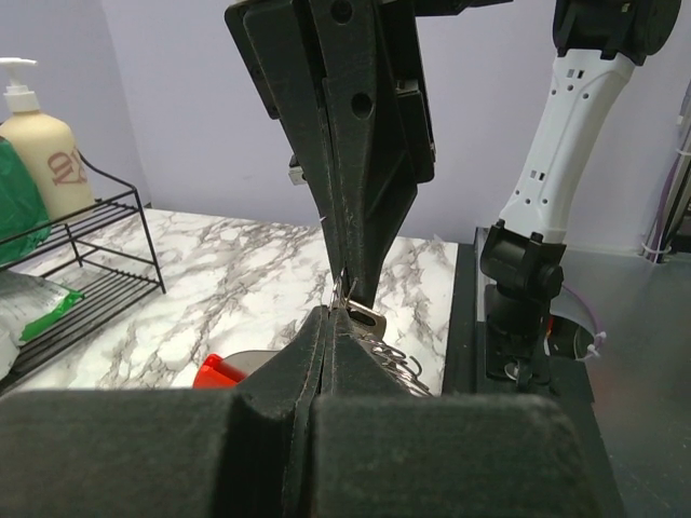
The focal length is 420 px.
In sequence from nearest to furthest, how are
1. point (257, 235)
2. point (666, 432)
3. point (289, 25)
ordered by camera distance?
point (289, 25) < point (666, 432) < point (257, 235)

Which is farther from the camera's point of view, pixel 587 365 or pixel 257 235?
pixel 257 235

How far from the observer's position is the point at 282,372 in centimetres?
8.9

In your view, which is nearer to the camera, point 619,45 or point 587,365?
point 619,45

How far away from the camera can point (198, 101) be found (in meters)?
0.844

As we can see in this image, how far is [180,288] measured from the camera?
0.659 metres

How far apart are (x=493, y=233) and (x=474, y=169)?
309 millimetres

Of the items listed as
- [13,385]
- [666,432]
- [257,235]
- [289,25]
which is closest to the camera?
[289,25]

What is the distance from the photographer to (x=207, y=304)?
0.620 meters

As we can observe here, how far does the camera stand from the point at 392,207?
201 mm

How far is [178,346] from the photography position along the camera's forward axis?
21.22 inches

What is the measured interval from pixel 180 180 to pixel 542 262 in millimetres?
786

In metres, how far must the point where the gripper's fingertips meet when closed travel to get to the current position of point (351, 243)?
0.033

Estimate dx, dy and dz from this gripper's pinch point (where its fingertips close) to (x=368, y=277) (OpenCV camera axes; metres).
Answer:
(0.014, -0.013, 0.020)

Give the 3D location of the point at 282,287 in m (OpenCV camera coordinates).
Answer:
(-0.103, 0.036, 0.660)

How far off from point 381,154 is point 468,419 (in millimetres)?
165

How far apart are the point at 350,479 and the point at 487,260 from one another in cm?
50.4

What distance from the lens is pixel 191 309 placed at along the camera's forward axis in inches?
24.10

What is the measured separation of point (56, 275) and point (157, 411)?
0.806 m

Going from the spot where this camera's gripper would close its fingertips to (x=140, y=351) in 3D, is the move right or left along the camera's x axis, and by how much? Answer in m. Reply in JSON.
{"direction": "left", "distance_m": 0.257}

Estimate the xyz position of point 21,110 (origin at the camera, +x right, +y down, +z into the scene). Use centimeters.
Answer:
(-37.4, -17.5, 47.8)

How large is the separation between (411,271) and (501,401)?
26.52 inches

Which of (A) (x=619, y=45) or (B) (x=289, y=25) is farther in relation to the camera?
(A) (x=619, y=45)

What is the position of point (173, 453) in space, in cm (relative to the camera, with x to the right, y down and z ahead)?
(-1.3, 1.4, 3.1)

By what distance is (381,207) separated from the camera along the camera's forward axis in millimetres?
189

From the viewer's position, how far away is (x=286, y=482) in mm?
59

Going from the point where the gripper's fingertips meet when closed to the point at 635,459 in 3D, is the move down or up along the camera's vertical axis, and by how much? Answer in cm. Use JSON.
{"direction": "down", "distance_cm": 16.6}
